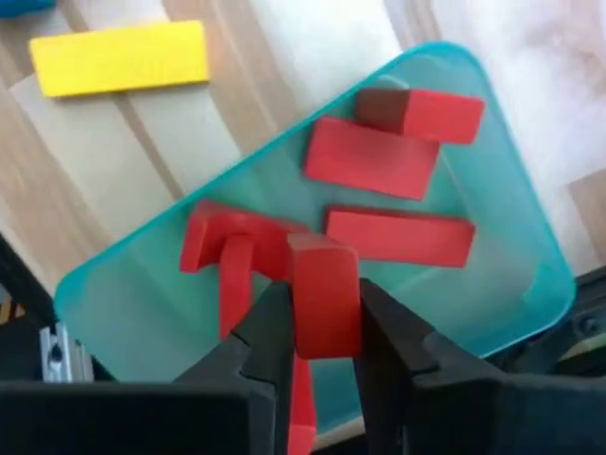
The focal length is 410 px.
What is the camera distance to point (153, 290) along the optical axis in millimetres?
226

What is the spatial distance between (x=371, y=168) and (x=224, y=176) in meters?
0.073

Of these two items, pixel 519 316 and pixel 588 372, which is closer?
pixel 519 316

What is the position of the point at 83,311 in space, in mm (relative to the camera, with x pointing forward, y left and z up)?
(173, 96, -37)

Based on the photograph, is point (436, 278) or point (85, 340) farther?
point (436, 278)

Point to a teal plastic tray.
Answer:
(513,268)

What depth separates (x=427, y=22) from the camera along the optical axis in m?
0.190

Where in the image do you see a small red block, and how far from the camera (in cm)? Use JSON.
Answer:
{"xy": [323, 301], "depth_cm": 9.0}

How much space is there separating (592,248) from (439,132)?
164 millimetres

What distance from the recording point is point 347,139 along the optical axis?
0.629 feet

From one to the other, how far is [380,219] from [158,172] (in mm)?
115

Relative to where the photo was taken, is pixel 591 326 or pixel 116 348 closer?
pixel 116 348

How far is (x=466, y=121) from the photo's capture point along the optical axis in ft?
0.429

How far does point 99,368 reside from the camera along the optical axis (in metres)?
0.245

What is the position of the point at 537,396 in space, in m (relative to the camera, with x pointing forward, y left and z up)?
(0.039, -0.021, -0.016)

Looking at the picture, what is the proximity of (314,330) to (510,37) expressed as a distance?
0.178 meters

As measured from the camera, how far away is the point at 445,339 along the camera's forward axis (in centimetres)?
7.4

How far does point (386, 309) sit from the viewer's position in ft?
0.287

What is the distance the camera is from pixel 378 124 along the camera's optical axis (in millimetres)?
165
